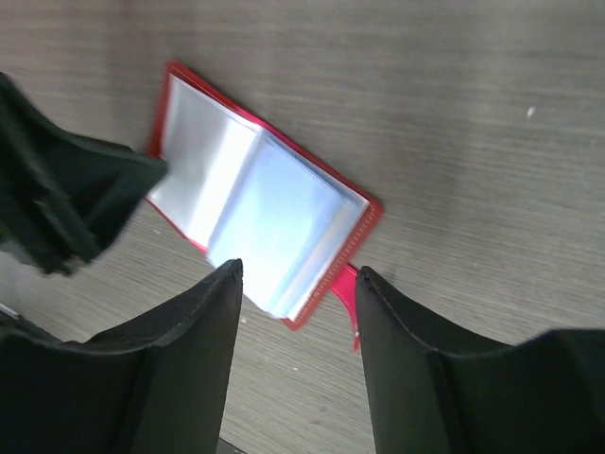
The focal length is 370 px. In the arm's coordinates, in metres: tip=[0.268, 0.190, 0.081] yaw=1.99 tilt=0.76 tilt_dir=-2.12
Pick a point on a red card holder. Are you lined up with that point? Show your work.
Red card holder: pixel (338, 278)
Spot straight below the gripper: (353, 233)
Error right in the picture: about -0.009 m
Error up in the picture: about -0.030 m
Picture right, in the arm's axes = (cos(yaw), sin(yaw)) = (cos(1.99), sin(1.99)) = (-0.407, 0.913)
Picture up, in the arm's axes = (-sin(yaw), cos(yaw)) = (-0.913, -0.407)
Move = error right * picture right + error up * picture up = -0.009 * (-0.407, 0.913) + (-0.030) * (-0.913, -0.407) = (0.031, 0.004) m
Goal = tip + move = (0.268, 0.190) + (0.031, 0.004) = (0.299, 0.194) m
Distance to move = sqrt(0.031^2 + 0.004^2) = 0.031 m
Lined up (within 0.02 m)? 0.031 >= 0.02, so no
